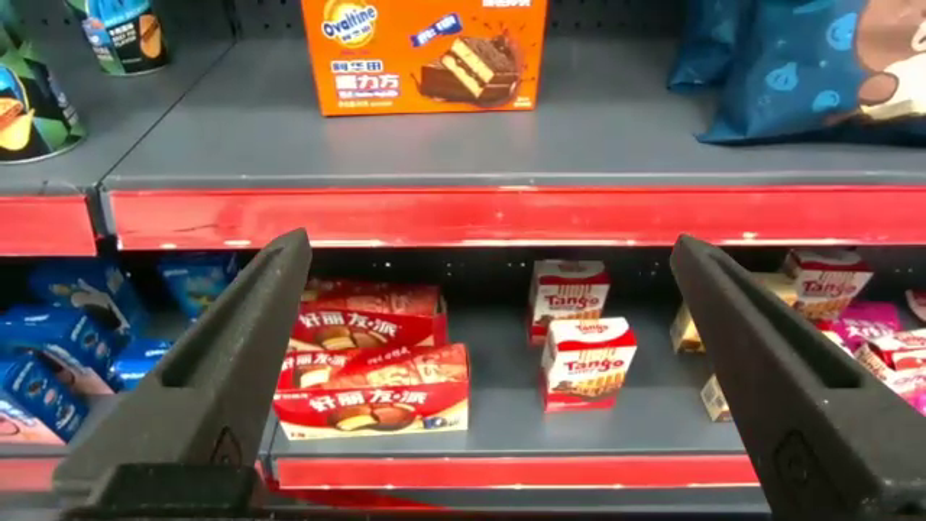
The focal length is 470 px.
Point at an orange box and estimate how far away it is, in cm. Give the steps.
Position in the image: (424, 55)
Edge pixels: (311, 57), (541, 57)
Span in pixels = 541 - 311 = 230 px
Real span: about 17.1 cm
Distance = focal length * real span / span in pixels = 470 * 17.1 / 230 = 34.9 cm
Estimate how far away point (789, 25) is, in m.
0.30
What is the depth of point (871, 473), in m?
0.06
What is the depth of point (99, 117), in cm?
37.6
